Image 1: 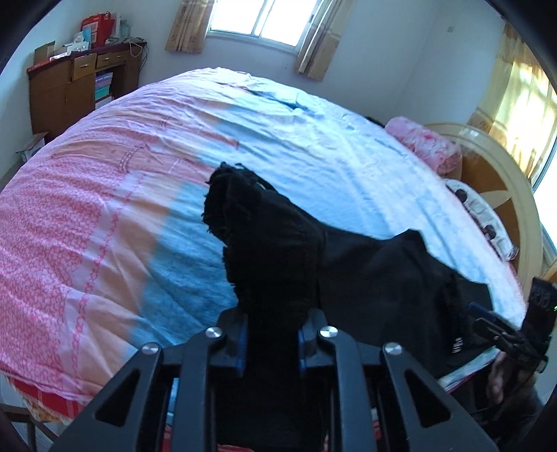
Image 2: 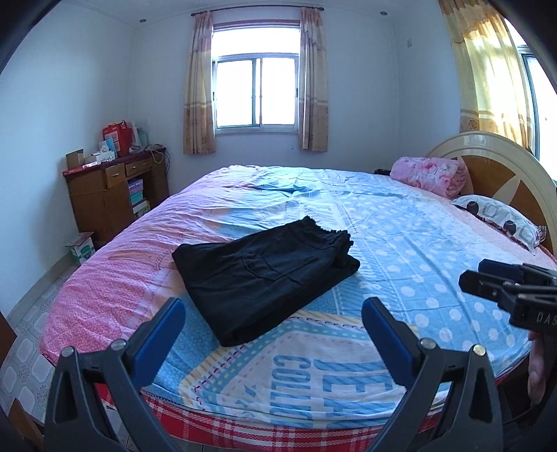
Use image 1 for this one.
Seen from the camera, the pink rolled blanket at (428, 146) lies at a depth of 1028 millimeters.
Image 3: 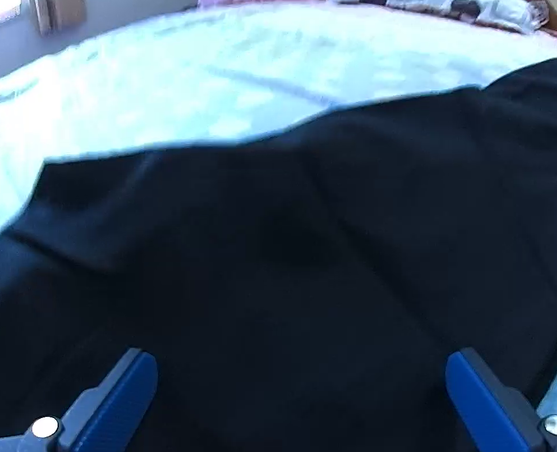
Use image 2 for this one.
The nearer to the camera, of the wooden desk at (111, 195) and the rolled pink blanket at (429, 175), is the rolled pink blanket.
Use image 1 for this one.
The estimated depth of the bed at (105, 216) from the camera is 157 millimeters.
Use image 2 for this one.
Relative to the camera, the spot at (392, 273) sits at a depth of 393 millimeters.
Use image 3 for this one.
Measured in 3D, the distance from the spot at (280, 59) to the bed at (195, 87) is 117 millimeters.
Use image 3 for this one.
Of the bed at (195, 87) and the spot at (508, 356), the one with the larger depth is the bed at (195, 87).
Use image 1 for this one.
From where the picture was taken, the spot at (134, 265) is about 152 millimeters away.
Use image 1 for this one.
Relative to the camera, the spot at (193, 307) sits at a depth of 156 millimeters.
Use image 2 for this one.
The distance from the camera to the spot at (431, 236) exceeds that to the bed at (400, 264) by 117 millimeters.
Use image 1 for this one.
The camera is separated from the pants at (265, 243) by 96 millimeters.
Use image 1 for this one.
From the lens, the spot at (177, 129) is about 279 millimeters away.
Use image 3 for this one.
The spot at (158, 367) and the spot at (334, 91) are 256 millimeters apart.
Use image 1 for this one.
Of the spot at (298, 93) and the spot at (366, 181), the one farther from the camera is the spot at (298, 93).
